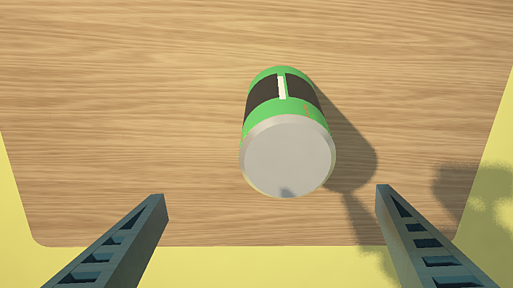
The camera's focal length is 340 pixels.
1. Seen from my wrist camera, is the surface at 339,239 above or below my line, and how far?
21.6 cm down
2. Along the approach direction, how far is the surface at 339,85 past the fingertips?
21.5 cm
3. How far forward must the end effector still travel before its fingertips draw level with the can near 284,136?
8.9 cm
4. gap between jaw tips and the surface at 464,117?
30.2 cm
5. Compute the lateral displacement of the can near 284,136 from the center of the fingertips.
0.4 cm to the right
